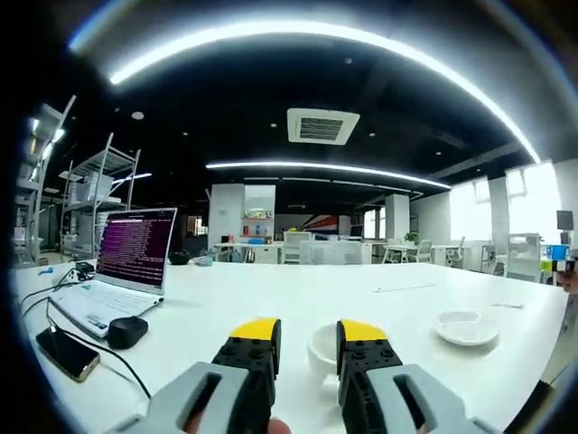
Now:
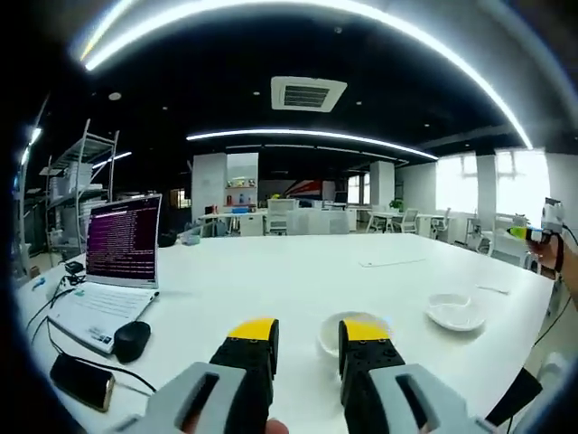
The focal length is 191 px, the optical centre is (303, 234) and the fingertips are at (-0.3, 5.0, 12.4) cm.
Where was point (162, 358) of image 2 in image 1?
[157, 354]
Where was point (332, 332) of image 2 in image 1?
[328, 340]
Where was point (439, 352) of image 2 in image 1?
[447, 368]
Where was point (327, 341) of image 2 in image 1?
[322, 349]
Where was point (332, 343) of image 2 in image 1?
[330, 352]
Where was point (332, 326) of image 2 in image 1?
[329, 334]
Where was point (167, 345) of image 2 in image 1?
[165, 344]
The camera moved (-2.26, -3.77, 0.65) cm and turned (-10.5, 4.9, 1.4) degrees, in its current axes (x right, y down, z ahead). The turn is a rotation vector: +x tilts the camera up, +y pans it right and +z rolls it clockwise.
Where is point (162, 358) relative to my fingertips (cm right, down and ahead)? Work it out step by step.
Same point in image 1: (157, 354)
Lens distortion: too large to triangulate
Depth by eye ≈ 18.0 cm
Right of the camera ≈ -21.3 cm
Down from the camera ≈ 18.6 cm
From the fingertips = (right, down, depth) - fingertips = (-21.3, 18.6, 18.0) - (-0.3, 5.0, 12.4) = (-21.0, 13.6, 5.6) cm
Is that point where the fingertips would close? no
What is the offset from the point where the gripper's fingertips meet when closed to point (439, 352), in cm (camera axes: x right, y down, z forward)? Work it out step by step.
Same point in image 1: (447, 368)
Lens distortion: large, but it mostly cancels out here
Corrected for the turn = (447, 368) rotated by (10.5, -4.9, -1.4) degrees = (413, 313)
Parallax in y = 313 - 352 = -39 px
Pixels from centre = 313 - 234 = 79 px
Depth = (focal length · move down - pixels from centre · move ahead) / parallax = (191 · (-3.77) - 79 · 0.65) / (-39) = (-720.07 - 51.35) / (-39) = -771.42 / (-39) = 19.8 cm
Right of the camera ≈ 21.2 cm
Down from the camera ≈ 18.3 cm
From the fingertips = (right, down, depth) - fingertips = (21.2, 18.3, 19.8) - (-0.3, 5.0, 12.4) = (21.5, 13.3, 7.4) cm
Is that point where the fingertips would close? no
